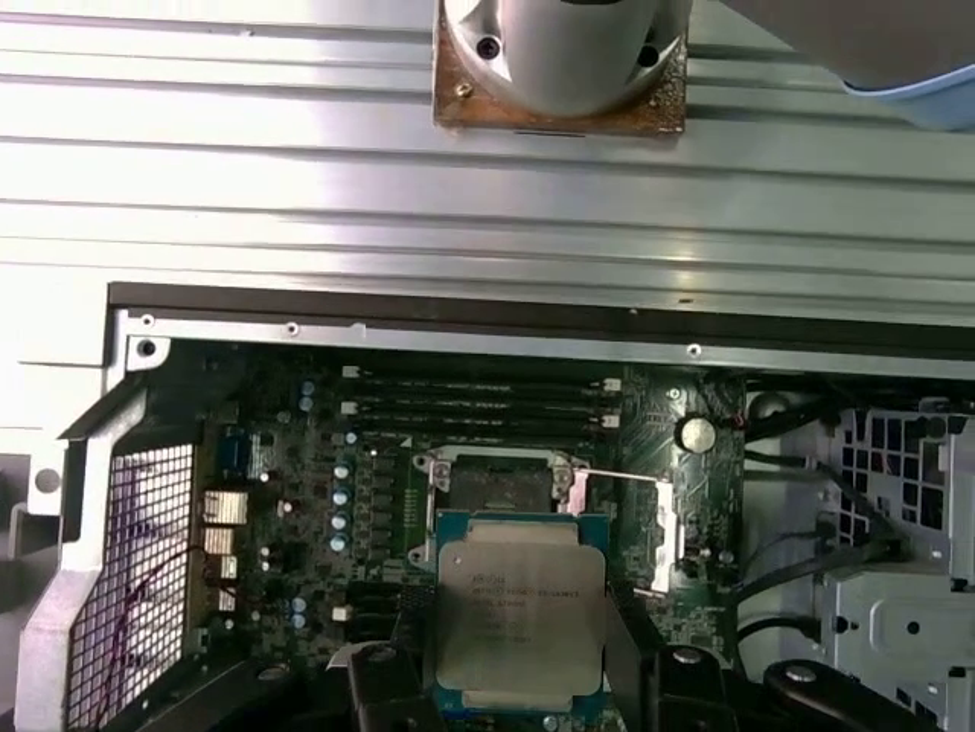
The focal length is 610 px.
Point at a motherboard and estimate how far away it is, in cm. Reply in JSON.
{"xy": [346, 449], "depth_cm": 35.2}
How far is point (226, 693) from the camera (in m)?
0.10
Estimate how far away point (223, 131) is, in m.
0.38
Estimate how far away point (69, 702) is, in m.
0.20
